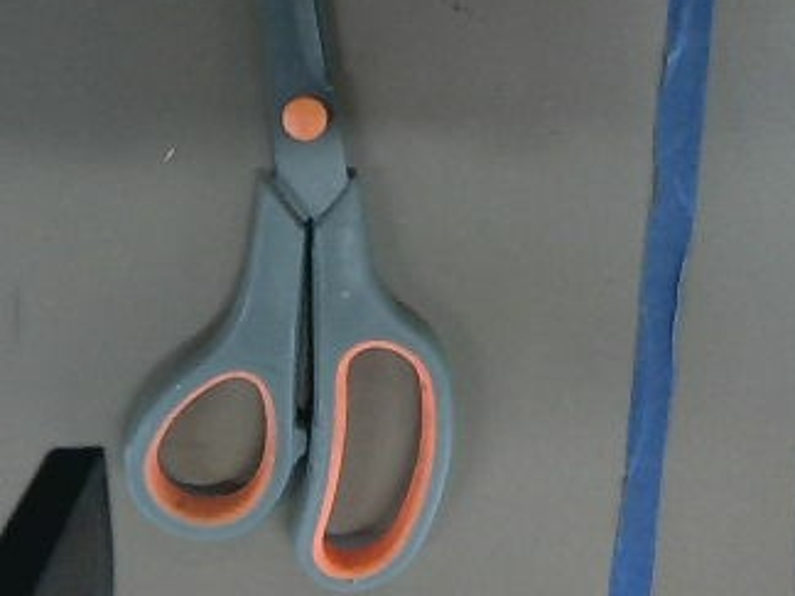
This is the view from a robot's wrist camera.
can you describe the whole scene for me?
a pair of scissors with grey handles and orange trim lies on a flat grey surface, with its blades running out of the top of the frame. a long strip of blue tape runs down the right side, leaning slightly. something black pokes in at the bottom left corner, probably part of the gripper.
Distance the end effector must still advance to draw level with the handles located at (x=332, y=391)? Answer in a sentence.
The handles located at (x=332, y=391) lie ahead of the gripper tips, along the gripper axis, by 10.3cm.
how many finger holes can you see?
there are two finger holes.
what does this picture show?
a pair of grey and orange scissors lying on a plain grey surface, next to a strip of blue tape.
